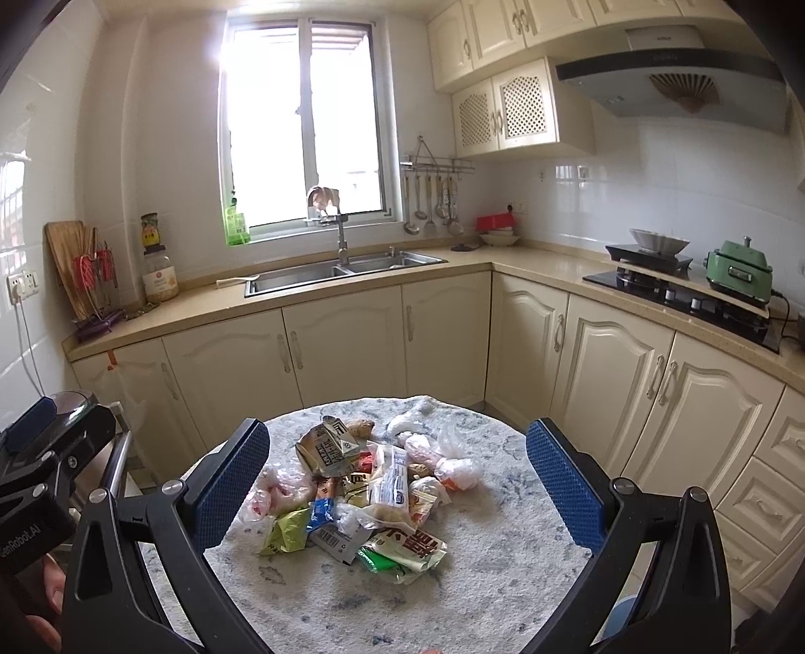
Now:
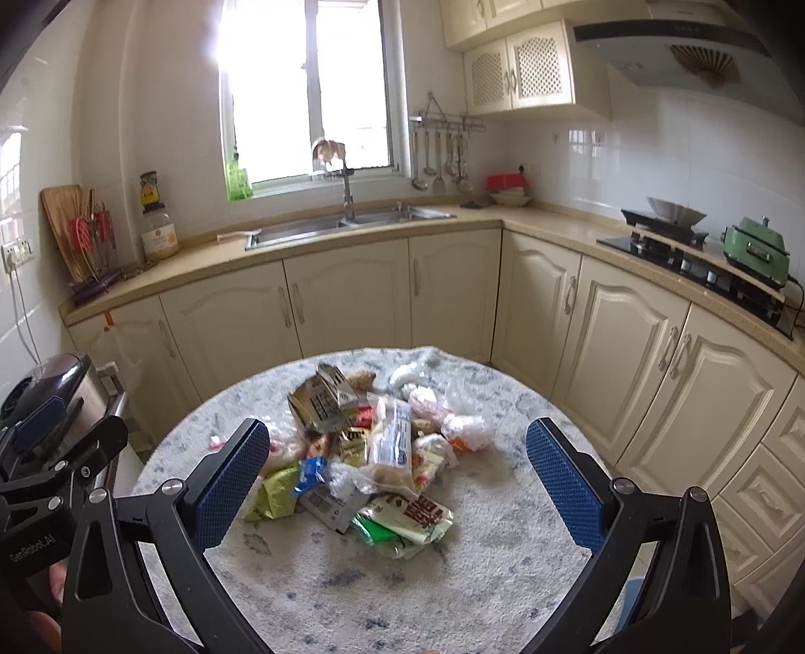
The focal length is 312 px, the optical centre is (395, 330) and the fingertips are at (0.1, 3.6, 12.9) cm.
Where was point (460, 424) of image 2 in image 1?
[451, 467]
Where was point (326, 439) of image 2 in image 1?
[331, 483]
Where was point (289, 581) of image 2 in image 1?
[302, 606]
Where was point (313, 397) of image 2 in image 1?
[318, 445]
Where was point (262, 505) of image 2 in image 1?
[277, 541]
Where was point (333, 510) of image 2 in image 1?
[340, 545]
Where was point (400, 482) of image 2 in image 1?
[398, 519]
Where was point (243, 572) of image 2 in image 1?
[260, 600]
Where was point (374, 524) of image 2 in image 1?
[377, 555]
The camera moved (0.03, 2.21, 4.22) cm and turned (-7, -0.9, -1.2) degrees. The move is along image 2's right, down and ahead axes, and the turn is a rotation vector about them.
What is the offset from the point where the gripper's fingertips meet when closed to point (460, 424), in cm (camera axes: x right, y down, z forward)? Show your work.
Match in image 1: (451, 467)
Lens distortion: small
Corrected for the turn = (451, 467) rotated by (7, 0.9, 1.2) degrees = (451, 425)
Disparity in x = 451 - 460 = -9 px, too small to triangulate
Estimated depth ≈ 31.2 cm
Right of the camera ≈ 6.8 cm
Down from the camera ≈ 9.9 cm
From the fingertips = (right, down, depth) - fingertips = (6.8, 9.9, 31.2) - (0.1, 3.6, 12.9) = (6.7, 6.3, 18.3) cm
Would closing now pinch that exact spot? no
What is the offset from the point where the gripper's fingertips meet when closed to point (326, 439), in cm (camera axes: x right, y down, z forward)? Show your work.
Match in image 1: (331, 483)
Lens distortion: too large to triangulate
Estimated depth ≈ 31.1 cm
Right of the camera ≈ -7.3 cm
Down from the camera ≈ 11.6 cm
From the fingertips = (right, down, depth) - fingertips = (-7.3, 11.6, 31.1) - (0.1, 3.6, 12.9) = (-7.4, 8.0, 18.2) cm
Would closing now pinch that exact spot? no
